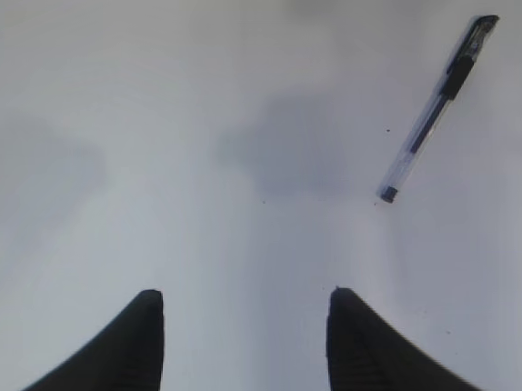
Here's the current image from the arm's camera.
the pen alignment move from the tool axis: 15 centimetres to the right, then 5 centimetres up
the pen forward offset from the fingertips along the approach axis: 22 centimetres
